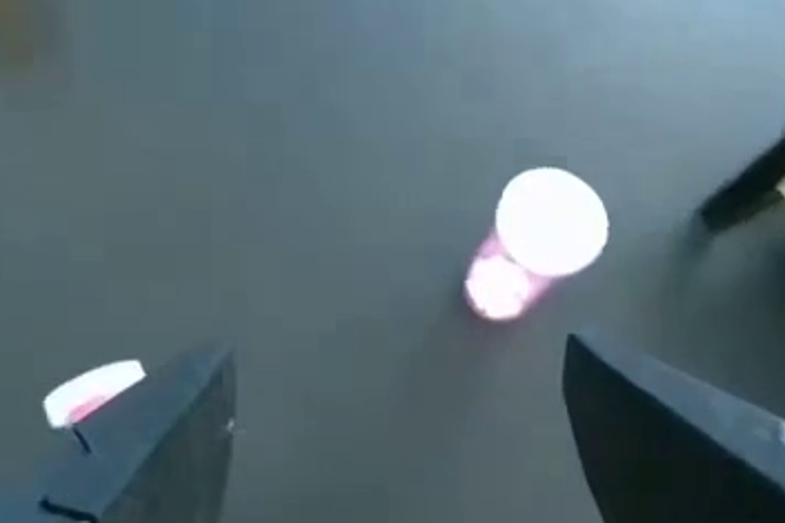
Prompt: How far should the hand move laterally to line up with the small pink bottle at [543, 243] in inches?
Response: Right by 1.5 inches.

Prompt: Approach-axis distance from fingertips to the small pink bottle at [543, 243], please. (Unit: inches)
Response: Approx. 2.9 inches.

